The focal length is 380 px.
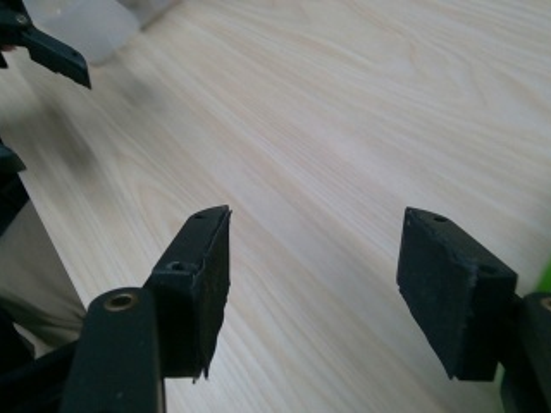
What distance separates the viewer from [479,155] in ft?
0.607

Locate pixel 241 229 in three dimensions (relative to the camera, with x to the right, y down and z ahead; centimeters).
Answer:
(-1.9, 1.3, 20.9)

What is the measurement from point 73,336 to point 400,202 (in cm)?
32.5

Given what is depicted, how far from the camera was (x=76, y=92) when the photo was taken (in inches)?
12.90

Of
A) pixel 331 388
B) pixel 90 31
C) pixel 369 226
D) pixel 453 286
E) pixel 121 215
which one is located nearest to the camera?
pixel 453 286

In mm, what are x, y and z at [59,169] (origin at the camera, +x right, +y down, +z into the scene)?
(-164, -28, 285)

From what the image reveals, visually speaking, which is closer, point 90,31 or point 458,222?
point 458,222

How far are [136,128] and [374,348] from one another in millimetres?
223

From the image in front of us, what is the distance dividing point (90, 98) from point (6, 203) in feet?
3.675

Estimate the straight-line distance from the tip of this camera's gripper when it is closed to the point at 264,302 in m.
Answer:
0.085

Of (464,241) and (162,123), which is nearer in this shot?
(464,241)

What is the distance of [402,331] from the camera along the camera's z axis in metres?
0.159

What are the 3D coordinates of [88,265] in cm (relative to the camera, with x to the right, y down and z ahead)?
(-11.5, 3.7, 23.1)

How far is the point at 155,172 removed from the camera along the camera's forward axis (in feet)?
0.822

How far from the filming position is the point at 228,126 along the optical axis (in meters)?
0.250

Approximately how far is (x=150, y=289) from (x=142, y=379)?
0.071ft

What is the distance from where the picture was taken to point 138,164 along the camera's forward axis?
26.0 centimetres

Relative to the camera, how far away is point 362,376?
0.156m

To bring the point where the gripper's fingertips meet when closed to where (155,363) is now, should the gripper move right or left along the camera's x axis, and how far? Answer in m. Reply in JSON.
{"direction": "left", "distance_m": 0.027}

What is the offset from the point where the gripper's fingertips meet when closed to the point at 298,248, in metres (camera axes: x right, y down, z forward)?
(0.002, 0.015, 0.080)

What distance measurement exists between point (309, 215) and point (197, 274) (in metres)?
0.133

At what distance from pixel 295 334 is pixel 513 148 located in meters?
0.139

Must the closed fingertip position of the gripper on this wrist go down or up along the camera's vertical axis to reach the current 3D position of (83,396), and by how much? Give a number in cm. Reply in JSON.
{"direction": "down", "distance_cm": 1.8}

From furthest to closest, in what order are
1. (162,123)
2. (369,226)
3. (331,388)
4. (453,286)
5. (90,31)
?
1. (90,31)
2. (162,123)
3. (369,226)
4. (331,388)
5. (453,286)

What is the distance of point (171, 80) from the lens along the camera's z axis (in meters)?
0.294

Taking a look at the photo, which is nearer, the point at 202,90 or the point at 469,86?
the point at 469,86

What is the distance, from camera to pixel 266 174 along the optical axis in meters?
0.221
